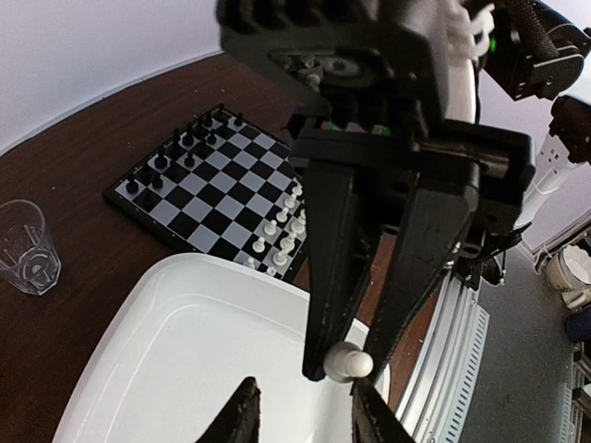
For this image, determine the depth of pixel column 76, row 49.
I'd say 36.0 centimeters.
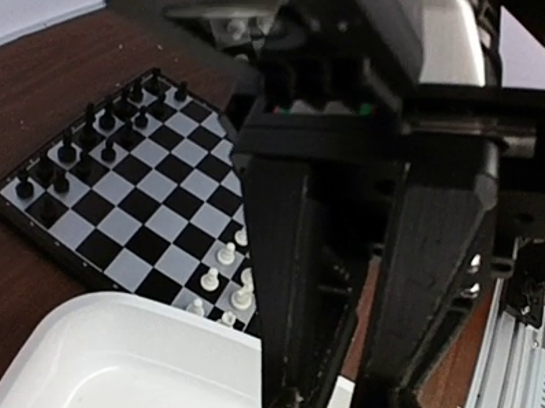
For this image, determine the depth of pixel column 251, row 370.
I'd say 32.6 centimeters.
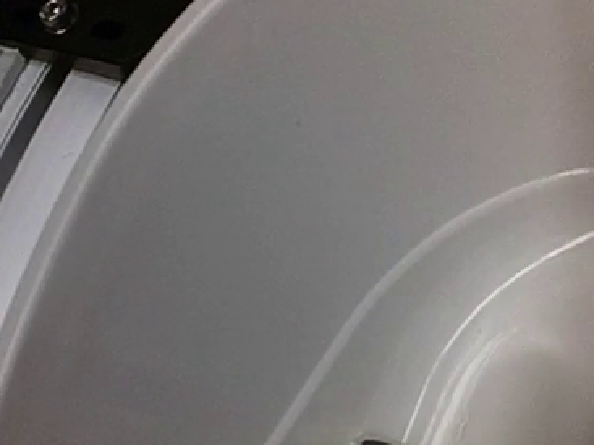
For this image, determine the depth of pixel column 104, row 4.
I'd say 14.9 centimeters.
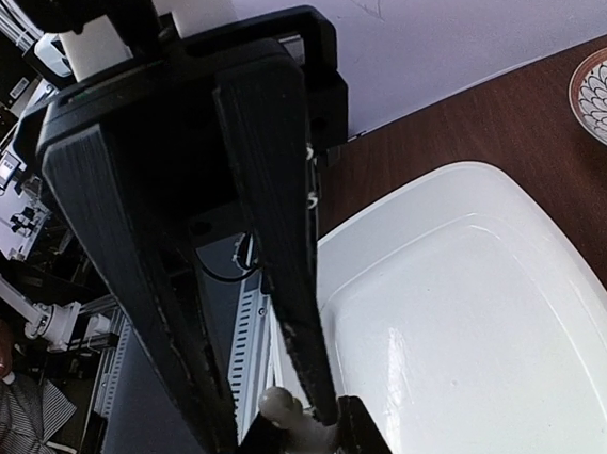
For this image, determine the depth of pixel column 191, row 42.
I'd say 8.7 centimeters.
